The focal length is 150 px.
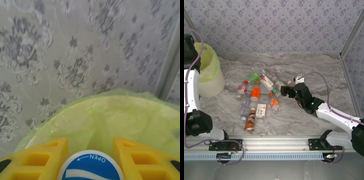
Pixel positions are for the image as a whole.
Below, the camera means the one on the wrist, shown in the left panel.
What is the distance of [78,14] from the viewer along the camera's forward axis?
0.162 m

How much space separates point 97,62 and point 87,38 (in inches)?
1.82

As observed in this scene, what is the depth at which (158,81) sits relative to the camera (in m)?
0.443

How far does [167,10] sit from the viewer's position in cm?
27.5

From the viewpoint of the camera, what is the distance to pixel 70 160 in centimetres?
6.9

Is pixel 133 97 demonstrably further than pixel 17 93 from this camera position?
Yes

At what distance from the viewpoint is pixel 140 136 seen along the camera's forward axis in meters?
0.247

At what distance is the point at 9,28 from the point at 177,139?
0.249m

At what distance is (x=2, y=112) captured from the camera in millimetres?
164

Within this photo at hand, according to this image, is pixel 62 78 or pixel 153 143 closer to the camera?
pixel 62 78

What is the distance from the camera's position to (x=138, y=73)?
1.101ft

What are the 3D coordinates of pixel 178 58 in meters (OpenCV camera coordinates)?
(0.232, -0.083, 0.386)

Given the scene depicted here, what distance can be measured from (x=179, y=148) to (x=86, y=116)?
14.4cm

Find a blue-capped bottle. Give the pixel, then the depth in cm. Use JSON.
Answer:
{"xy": [90, 170], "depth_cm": 6.8}

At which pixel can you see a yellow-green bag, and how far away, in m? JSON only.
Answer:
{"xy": [134, 120], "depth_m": 0.246}

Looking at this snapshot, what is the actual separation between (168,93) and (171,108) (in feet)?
0.959

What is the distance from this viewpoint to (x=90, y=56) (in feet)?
0.687

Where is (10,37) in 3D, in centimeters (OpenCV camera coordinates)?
(-7.2, -4.7, 13.1)

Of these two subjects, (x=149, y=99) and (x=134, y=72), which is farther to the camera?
(x=134, y=72)
